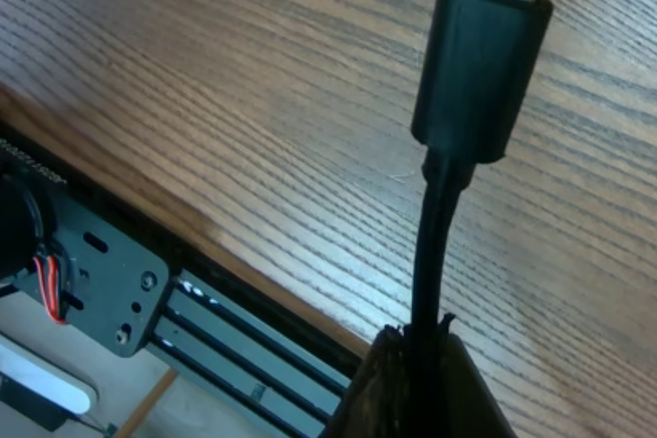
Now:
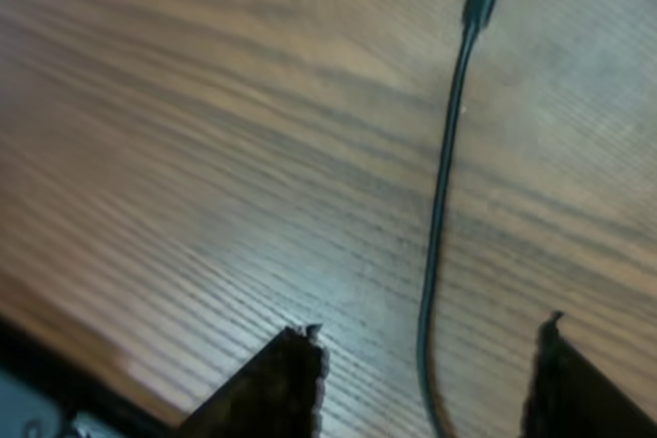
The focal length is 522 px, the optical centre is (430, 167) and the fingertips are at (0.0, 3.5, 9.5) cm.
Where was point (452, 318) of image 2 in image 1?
[502, 187]
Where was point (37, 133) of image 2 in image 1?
[136, 33]
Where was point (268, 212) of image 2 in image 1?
[333, 94]
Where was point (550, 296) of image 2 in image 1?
[595, 164]
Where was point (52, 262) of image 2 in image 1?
[154, 147]
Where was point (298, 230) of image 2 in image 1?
[360, 109]
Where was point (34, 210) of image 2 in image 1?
[137, 102]
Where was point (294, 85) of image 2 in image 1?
out of view
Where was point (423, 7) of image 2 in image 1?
out of view
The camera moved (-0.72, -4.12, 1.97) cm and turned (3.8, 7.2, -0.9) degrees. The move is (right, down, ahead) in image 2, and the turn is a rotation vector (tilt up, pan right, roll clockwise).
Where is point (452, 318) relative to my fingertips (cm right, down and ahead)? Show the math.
Same point in image 1: (502, 187)
Lens distortion: small
Without the rotation = (502, 187) rotated by (-3.8, -7.2, 0.9) degrees = (436, 222)
Shift in y = 222 - 318 = -96 px
Pixels from centre = 222 - 167 = 55 px
Depth = (focal length * move down - pixels from centre * move ahead) / shift = (522 * (-4.12) - 55 * 1.97) / (-96) = (-2150.64 - 108.35) / (-96) = -2258.99 / (-96) = 23.5 cm
Right of the camera = (x - centre x) * depth / focal length = (452 - 430) * 23.5 / 522 = 1.0 cm
Down from the camera = (y - centre y) * depth / focal length = (318 - 167) * 23.5 / 522 = 6.8 cm
Offset = (right, down, depth) - fingertips = (1.0, 6.8, 23.5) - (0.0, 3.5, 9.5) = (1.0, 3.3, 14.0) cm
Between the fingers? no
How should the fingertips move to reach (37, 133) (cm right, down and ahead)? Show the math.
Same point in image 1: (136, 33)
Lens distortion: small
Without the rotation = (136, 33) rotated by (-3.8, -7.2, 0.9) degrees = (50, 54)
Shift in y = 54 - 133 = -79 px
Pixels from centre = 54 - 167 = -113 px
Depth = (focal length * move down - pixels from centre * move ahead) / shift = (522 * (-4.12) - (-113) * 1.97) / (-79) = (-2150.64 - (-222.61)) / (-79) = -1928.03 / (-79) = 24.4 cm
Right of the camera: about -18.6 cm
Down from the camera: about -1.6 cm
Offset = (right, down, depth) - fingertips = (-18.6, -1.6, 24.4) - (0.0, 3.5, 9.5) = (-18.6, -5.1, 14.9) cm
Between the fingers? no
